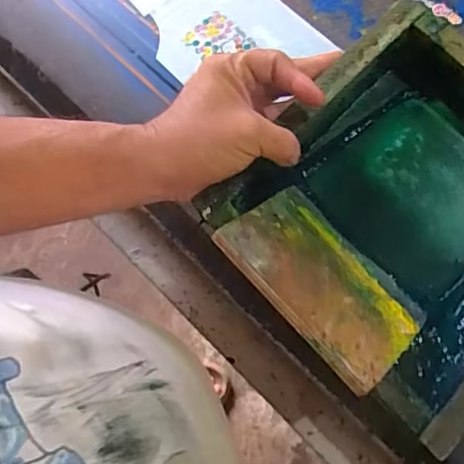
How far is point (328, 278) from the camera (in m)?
0.390
